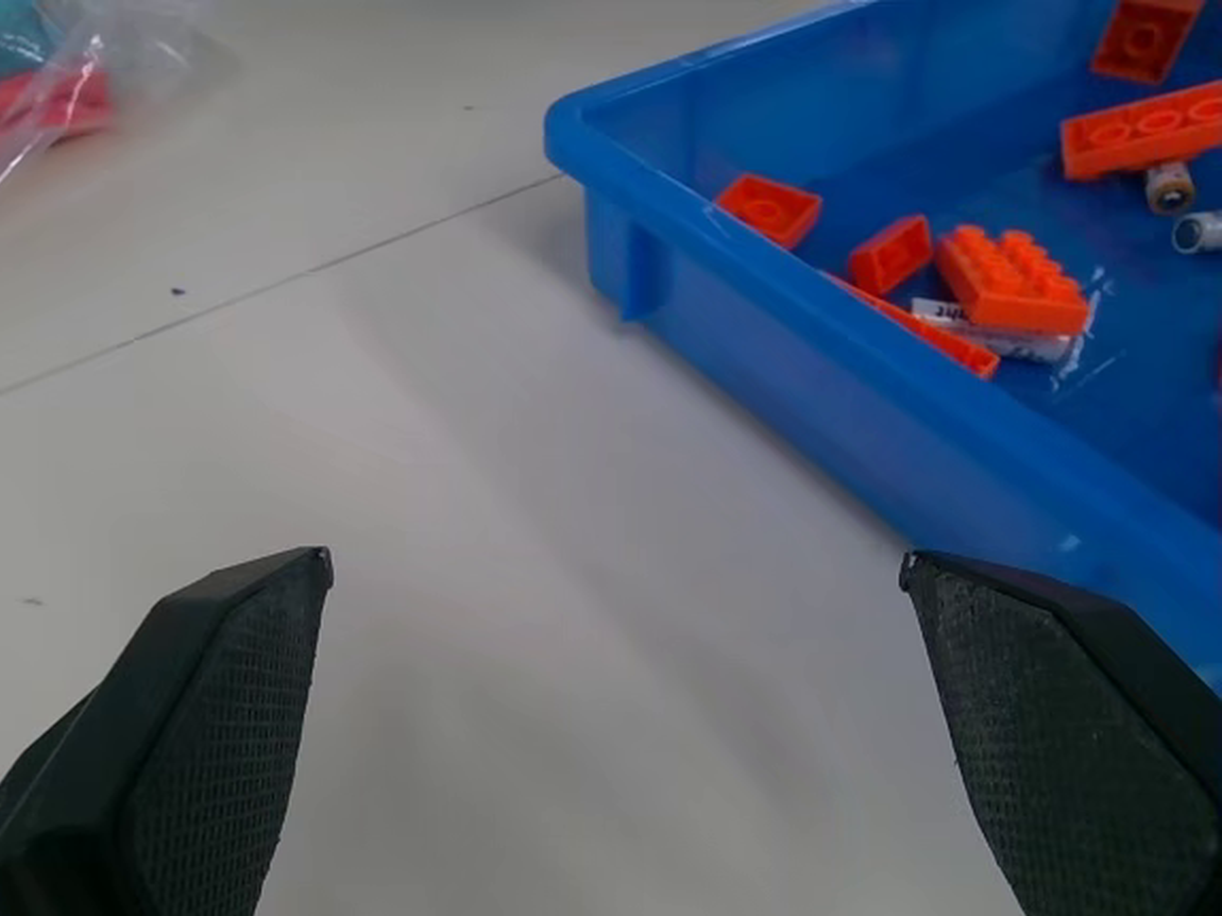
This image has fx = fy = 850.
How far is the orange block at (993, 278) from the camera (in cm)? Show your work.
Real span ~ 3.9 cm
Edges: (939, 271), (1078, 289)
Span in pixels = sqrt((1078 - 939)**2 + (289 - 271)**2) = 140 px
Distance = focal length * real span / span in pixels = 850 * 3.9 / 140 = 23.7 cm
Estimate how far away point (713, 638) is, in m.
0.189
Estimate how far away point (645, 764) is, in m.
0.168
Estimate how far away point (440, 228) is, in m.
0.293
